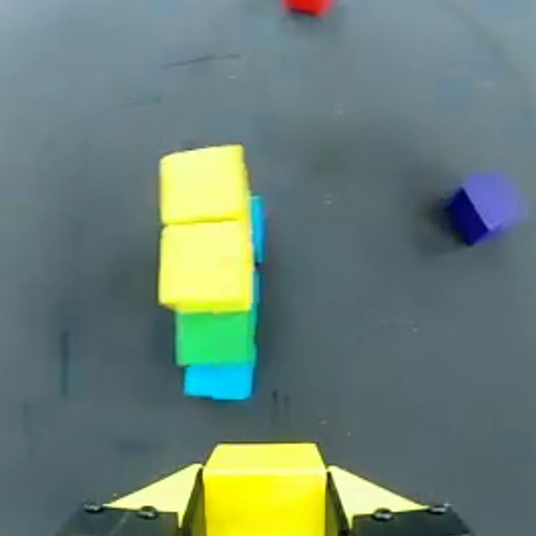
Reading this image like a line of Arabic text, which would you reach first, the small yellow cube @ (201, 181) or the purple cube @ (488, 203)?
Answer:
the purple cube
Sweeping across the image from its left edge, which of the purple cube @ (488, 203) or the small yellow cube @ (201, 181) would the gripper draw level with first?
Answer:
the small yellow cube
